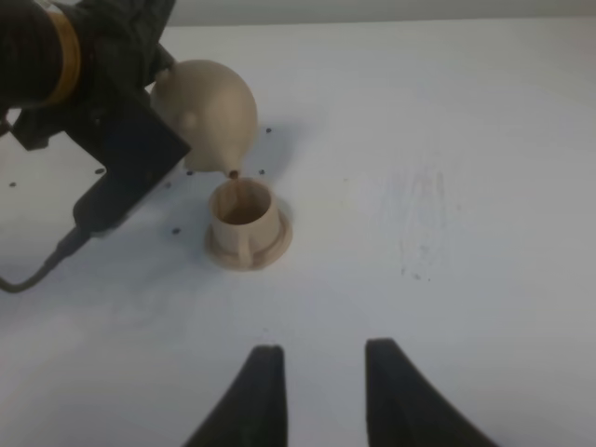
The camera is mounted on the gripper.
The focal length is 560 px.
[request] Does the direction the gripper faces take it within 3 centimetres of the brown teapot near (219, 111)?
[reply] No
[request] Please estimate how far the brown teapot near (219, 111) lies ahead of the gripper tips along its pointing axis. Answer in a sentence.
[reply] Moving straight along its axis, the tool tip reaches the level of the brown teapot near (219, 111) after 25.5 centimetres.
